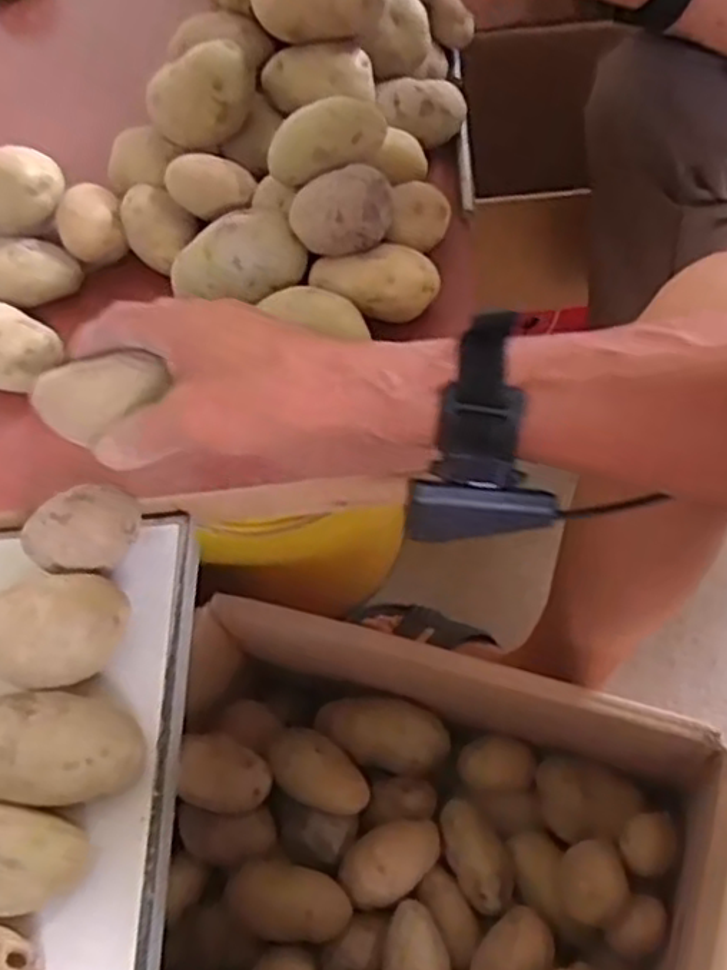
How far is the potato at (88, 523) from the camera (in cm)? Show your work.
Edge pixels: (21, 529), (139, 528)
Real size ≈ 6.6 cm
Size in pixels = √((139 - 21)² + (529 - 528)²) = 118 px
Focal length ≈ 850 px
Distance from the camera = focal length · real size / size in pixels = 850 · 6.6 / 118 = 47.5 cm
